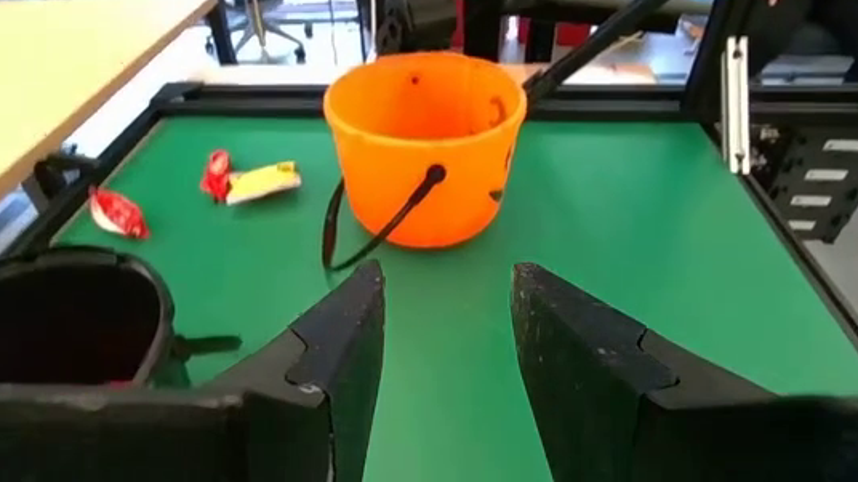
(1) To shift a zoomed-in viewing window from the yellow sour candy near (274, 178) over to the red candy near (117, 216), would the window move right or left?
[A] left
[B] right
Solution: A
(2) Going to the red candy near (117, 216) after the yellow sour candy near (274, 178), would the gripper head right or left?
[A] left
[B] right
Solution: A
